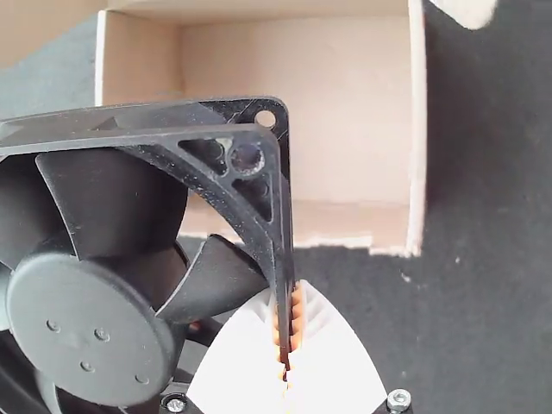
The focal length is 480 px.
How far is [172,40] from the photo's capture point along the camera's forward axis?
1.001 ft

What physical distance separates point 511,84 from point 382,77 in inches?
3.39

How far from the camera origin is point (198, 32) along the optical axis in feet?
1.027

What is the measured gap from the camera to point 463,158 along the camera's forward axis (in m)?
0.276

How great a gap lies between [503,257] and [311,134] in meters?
0.150

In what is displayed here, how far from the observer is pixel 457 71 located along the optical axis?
0.266 m

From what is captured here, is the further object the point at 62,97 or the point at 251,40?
the point at 62,97

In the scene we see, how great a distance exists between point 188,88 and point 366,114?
128 millimetres

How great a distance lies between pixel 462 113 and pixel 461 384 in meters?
0.189

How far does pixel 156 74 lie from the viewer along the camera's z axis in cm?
29.1

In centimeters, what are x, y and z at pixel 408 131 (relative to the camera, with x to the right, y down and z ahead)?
(7.8, -5.3, 28.3)

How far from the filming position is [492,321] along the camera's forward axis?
28.7 cm

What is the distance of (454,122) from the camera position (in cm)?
27.4

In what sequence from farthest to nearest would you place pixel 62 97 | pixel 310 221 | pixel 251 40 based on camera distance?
pixel 62 97 > pixel 251 40 > pixel 310 221

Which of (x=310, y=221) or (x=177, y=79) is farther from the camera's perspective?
(x=177, y=79)

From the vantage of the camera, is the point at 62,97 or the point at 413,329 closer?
the point at 413,329

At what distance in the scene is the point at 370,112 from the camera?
28.9cm

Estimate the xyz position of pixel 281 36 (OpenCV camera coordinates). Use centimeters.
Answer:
(-0.1, -12.1, 29.7)

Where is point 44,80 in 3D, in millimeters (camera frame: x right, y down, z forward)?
(-220, -127, 370)

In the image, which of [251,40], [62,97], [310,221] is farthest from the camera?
[62,97]

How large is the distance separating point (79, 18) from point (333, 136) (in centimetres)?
17.5

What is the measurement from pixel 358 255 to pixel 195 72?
0.171 metres

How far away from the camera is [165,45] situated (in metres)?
0.296
